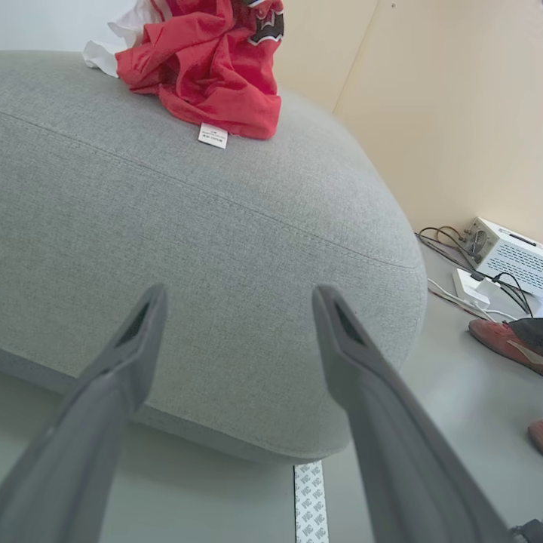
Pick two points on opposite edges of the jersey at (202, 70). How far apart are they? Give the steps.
Physical size ≈ 17.5 cm
Endpoints: (99, 70), (272, 70)
Size in the image = 272 - 99 = 173 px
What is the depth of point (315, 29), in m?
1.15
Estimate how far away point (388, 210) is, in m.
0.36
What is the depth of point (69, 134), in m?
0.29
